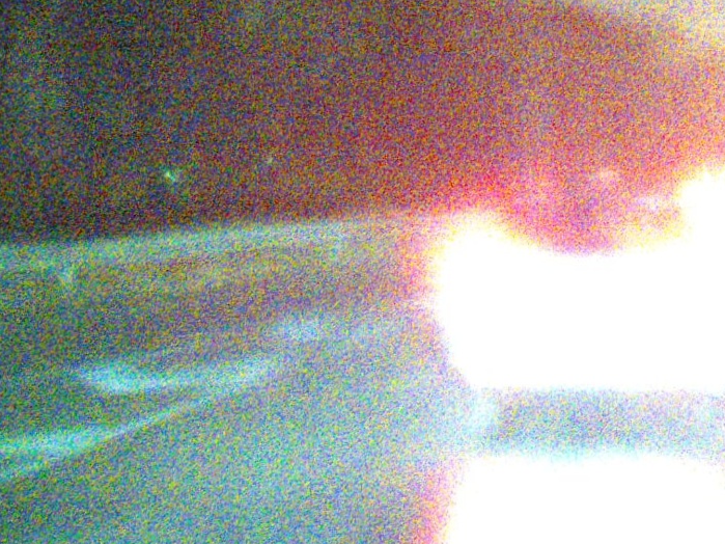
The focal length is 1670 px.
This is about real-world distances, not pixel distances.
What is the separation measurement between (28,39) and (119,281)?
108 feet

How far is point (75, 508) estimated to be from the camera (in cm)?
812

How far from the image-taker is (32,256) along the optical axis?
22015 mm

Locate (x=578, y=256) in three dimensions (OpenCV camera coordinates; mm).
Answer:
(1254, -79, 9724)

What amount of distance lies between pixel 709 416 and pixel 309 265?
63.2 feet

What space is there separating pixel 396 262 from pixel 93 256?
8460mm

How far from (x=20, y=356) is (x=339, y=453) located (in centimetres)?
660

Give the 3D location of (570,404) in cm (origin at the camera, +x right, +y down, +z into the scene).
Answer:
(120, 73, 968)

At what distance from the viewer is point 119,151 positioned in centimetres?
5543

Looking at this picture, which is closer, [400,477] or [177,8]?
[400,477]

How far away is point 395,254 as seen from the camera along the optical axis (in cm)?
3197

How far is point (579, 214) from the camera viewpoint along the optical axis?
9833 mm

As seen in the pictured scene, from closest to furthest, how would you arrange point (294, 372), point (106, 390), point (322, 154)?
point (106, 390) → point (294, 372) → point (322, 154)

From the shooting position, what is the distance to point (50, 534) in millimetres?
7519

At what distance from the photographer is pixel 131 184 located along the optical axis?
182ft

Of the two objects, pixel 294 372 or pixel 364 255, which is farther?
pixel 364 255

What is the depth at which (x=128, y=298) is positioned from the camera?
75.2 feet

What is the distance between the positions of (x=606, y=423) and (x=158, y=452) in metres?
2.55

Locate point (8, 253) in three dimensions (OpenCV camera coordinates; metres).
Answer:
(-4.36, -0.23, 21.56)

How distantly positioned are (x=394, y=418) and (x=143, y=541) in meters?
3.42

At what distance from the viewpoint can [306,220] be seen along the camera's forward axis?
2892 cm

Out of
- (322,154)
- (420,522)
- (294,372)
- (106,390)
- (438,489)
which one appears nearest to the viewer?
(420,522)

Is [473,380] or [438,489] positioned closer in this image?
[438,489]
